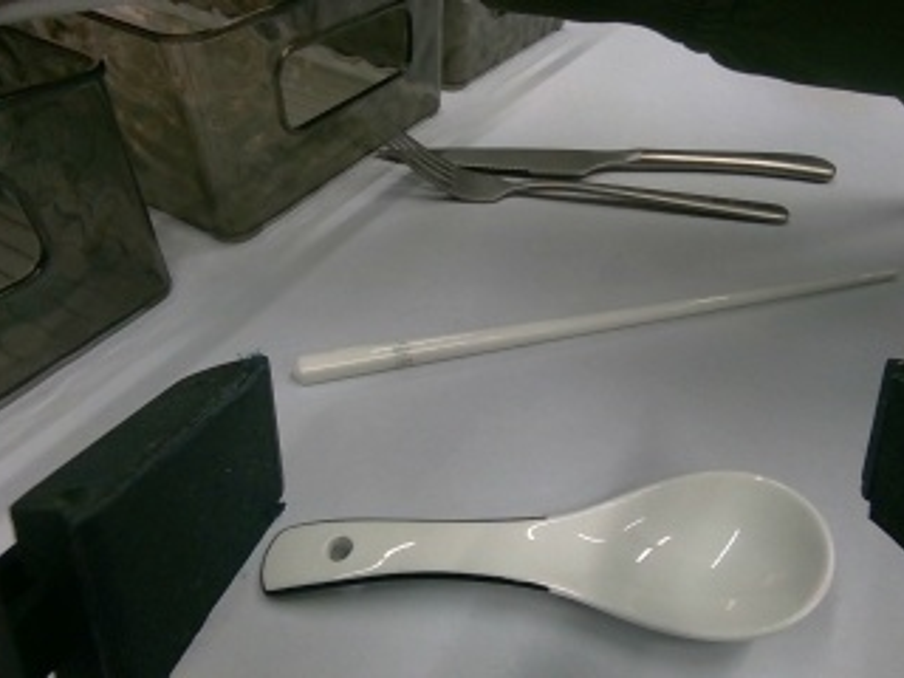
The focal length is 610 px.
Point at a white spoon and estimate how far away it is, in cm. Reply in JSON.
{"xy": [583, 552], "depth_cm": 14.6}
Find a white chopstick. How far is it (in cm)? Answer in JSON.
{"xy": [583, 323], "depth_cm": 21.6}
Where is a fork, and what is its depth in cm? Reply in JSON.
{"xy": [583, 190], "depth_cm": 27.6}
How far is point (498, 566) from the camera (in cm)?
14.1
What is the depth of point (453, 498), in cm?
16.6
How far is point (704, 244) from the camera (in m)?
0.26
